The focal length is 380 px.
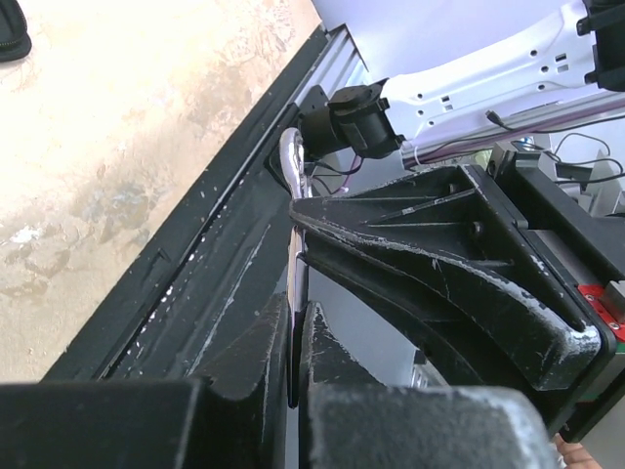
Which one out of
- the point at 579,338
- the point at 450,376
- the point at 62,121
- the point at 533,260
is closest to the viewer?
the point at 579,338

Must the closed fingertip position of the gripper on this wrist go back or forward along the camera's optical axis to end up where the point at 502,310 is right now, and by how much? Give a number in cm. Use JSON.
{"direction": "back", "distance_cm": 3.4}

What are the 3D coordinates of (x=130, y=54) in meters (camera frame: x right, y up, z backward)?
(-0.176, 0.171, -0.351)

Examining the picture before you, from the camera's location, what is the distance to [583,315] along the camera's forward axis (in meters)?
0.102

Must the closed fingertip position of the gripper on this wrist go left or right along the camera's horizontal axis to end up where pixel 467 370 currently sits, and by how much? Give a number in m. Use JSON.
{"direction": "right", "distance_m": 0.061}

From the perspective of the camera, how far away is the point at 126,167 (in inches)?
13.17

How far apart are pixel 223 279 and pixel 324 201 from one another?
0.833 feet

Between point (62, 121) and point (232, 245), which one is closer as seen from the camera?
point (62, 121)

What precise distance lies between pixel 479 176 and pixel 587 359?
0.085 metres

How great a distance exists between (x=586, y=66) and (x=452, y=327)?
33.1cm

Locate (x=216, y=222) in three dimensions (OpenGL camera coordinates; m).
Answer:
(-0.109, 0.016, -0.406)

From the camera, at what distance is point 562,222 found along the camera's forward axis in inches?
5.09

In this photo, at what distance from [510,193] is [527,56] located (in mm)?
265

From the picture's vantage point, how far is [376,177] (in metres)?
0.706

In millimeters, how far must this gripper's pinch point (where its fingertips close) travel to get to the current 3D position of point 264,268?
304

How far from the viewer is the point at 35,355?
10.36 inches

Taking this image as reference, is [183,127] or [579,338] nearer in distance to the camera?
[579,338]

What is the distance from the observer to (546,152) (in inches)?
28.56

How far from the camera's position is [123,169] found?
332mm

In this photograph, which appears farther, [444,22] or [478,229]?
[444,22]

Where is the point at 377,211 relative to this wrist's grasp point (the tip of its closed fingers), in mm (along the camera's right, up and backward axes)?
(34, 36, -21)

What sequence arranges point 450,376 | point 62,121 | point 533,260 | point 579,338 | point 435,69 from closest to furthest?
point 579,338 < point 533,260 < point 450,376 < point 62,121 < point 435,69

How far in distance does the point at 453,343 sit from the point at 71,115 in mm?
327

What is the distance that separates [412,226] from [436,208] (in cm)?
1.2

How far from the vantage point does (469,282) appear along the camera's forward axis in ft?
0.404

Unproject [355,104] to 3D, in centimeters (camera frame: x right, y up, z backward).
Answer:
(4.5, 16.0, -45.7)

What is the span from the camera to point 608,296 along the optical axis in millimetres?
105
